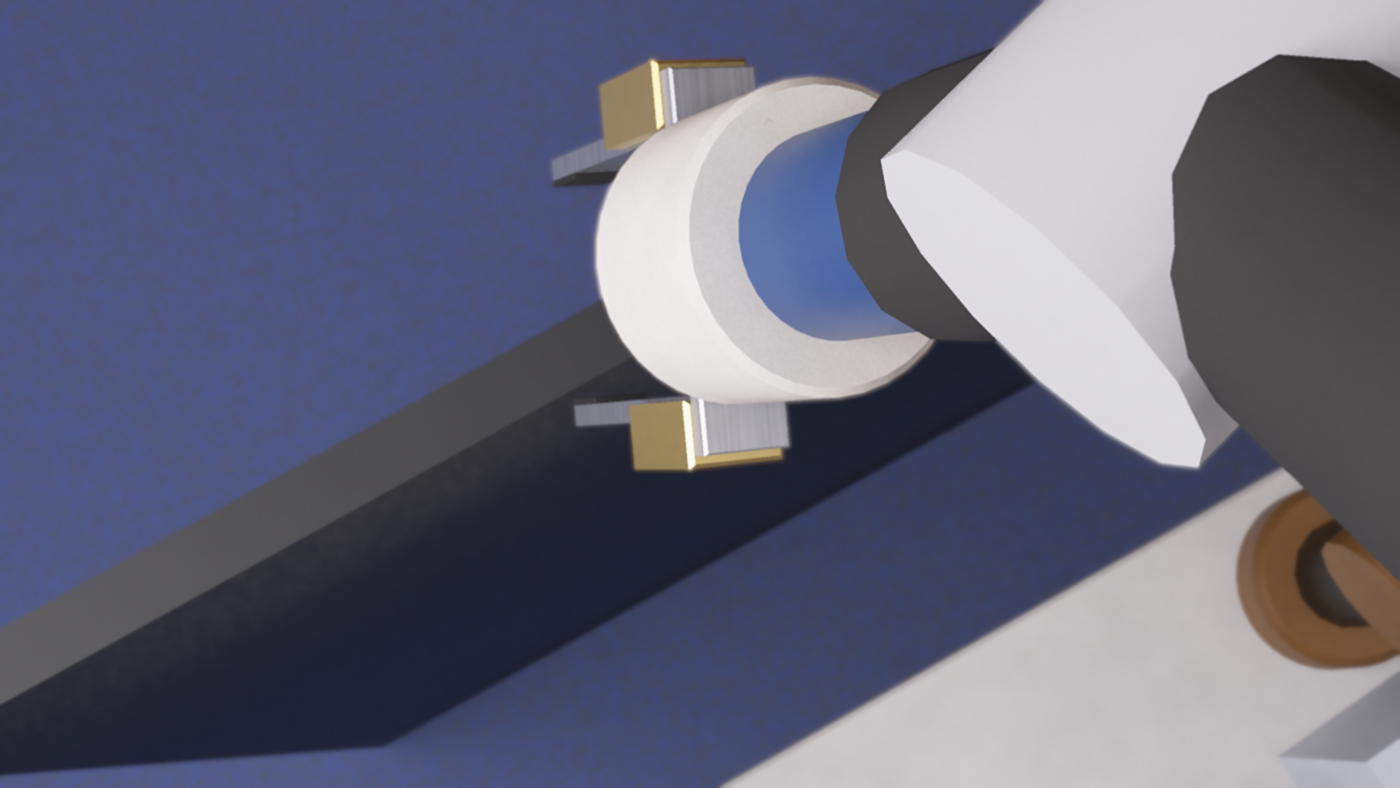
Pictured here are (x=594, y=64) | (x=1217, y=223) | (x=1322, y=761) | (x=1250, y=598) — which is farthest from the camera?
(x=594, y=64)

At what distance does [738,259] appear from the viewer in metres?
0.409

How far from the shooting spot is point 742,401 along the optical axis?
1.462 feet

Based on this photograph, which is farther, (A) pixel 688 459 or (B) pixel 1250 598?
(B) pixel 1250 598

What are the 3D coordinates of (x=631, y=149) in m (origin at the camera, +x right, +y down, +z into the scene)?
(-0.016, -0.058, 0.490)

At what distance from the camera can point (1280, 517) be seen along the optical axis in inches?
33.28

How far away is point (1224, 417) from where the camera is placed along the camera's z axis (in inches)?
11.24

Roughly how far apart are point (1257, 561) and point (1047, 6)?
586 millimetres

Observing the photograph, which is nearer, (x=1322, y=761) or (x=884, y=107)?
(x=884, y=107)

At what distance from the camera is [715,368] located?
1.381 feet

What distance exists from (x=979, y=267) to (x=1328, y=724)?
610 millimetres

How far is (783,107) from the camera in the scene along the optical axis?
1.358 ft

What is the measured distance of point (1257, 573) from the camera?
2.767 feet

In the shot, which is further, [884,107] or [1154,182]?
[884,107]

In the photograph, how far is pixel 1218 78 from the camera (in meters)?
0.275

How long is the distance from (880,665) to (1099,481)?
223mm

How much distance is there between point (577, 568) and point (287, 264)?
62.7 cm

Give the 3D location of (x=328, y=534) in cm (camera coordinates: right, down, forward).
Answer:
(-11.3, 4.3, 63.4)

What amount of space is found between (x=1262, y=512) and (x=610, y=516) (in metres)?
0.296

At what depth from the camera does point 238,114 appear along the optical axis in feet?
5.472

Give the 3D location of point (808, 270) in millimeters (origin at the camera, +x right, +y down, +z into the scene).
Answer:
(20, -23, 383)

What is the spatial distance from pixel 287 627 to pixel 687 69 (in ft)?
1.233

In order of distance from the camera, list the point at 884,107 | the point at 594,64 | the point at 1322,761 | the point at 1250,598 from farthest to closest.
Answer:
the point at 594,64, the point at 1250,598, the point at 1322,761, the point at 884,107
